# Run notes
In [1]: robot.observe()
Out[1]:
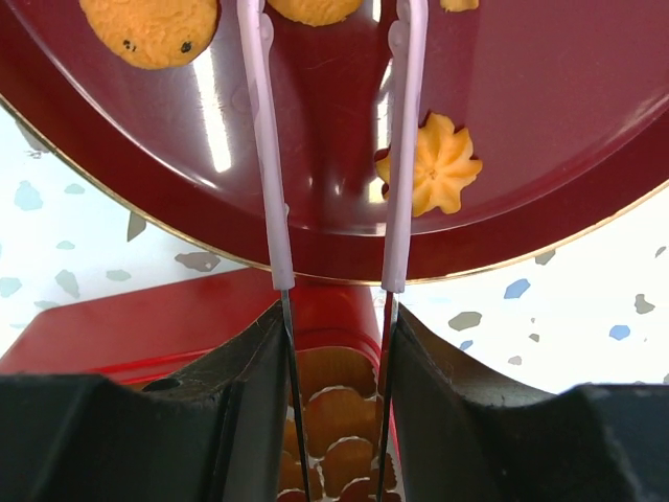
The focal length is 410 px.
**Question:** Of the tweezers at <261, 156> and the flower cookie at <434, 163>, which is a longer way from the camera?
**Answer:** Depth comparison of the tweezers at <261, 156> and the flower cookie at <434, 163>: the farther is the flower cookie.

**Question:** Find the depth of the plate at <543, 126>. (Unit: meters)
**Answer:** The plate at <543, 126> lies at roughly 0.170 metres from the camera.

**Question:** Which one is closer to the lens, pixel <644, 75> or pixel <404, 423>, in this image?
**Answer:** Of pixel <644, 75> and pixel <404, 423>, the lower depth value goes to pixel <404, 423>.

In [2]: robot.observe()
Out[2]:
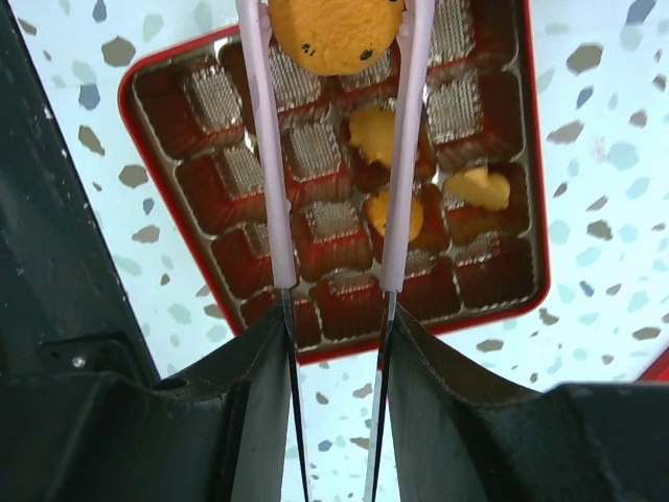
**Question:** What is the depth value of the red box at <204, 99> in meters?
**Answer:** In camera coordinates, the red box at <204, 99> has a depth of 0.231 metres.

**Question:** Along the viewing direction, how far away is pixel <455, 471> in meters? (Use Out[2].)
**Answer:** From the lens, pixel <455, 471> is about 0.061 metres away.

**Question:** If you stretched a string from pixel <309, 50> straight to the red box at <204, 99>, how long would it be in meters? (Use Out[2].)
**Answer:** Between pixel <309, 50> and the red box at <204, 99>, the distance is 0.120 metres.

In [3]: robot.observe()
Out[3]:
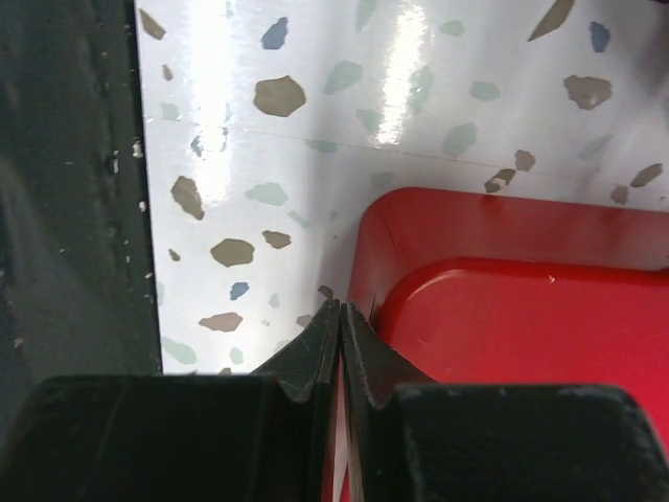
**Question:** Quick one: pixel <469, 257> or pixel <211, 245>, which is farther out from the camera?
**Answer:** Measured from the camera, the farther of pixel <211, 245> and pixel <469, 257> is pixel <211, 245>.

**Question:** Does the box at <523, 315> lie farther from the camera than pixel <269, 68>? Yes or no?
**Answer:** No.

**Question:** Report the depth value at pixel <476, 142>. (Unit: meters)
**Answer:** Measured from the camera, pixel <476, 142> is 0.167 metres away.

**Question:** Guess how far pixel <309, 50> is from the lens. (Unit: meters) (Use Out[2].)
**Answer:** From the lens, pixel <309, 50> is about 0.134 metres away.

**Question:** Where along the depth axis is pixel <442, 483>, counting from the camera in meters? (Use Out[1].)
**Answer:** Measured from the camera, pixel <442, 483> is 0.069 metres away.

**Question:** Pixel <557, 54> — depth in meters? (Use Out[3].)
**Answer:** The z-distance from the camera to pixel <557, 54> is 0.152 metres.

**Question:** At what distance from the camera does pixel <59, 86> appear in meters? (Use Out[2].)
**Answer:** From the look of it, pixel <59, 86> is 0.233 metres from the camera.

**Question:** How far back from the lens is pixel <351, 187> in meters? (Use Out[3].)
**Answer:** The estimated depth of pixel <351, 187> from the camera is 0.173 metres.

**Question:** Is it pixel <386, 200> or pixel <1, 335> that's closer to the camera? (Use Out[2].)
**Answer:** Between pixel <386, 200> and pixel <1, 335>, the one more in the foreground is pixel <386, 200>.

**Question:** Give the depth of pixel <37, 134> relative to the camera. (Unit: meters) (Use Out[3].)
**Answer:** The distance between the lens and pixel <37, 134> is 0.150 metres.

